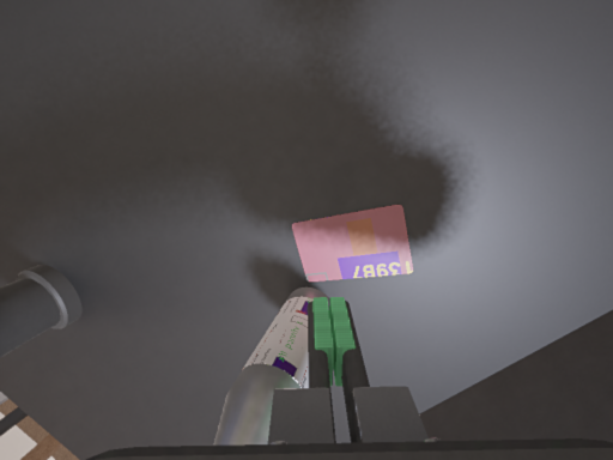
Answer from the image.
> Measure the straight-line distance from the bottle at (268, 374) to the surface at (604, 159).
21.8 centimetres.
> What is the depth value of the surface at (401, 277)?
19.5 centimetres.
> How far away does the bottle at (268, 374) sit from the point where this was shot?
14.2 centimetres.
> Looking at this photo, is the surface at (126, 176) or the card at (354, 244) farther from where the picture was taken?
The surface at (126, 176).
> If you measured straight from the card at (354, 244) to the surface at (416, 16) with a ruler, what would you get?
14.4 centimetres.
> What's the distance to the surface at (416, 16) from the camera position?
14.2 centimetres.
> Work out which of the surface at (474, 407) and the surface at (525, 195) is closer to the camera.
The surface at (525, 195).
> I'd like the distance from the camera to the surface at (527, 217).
15.8 centimetres.
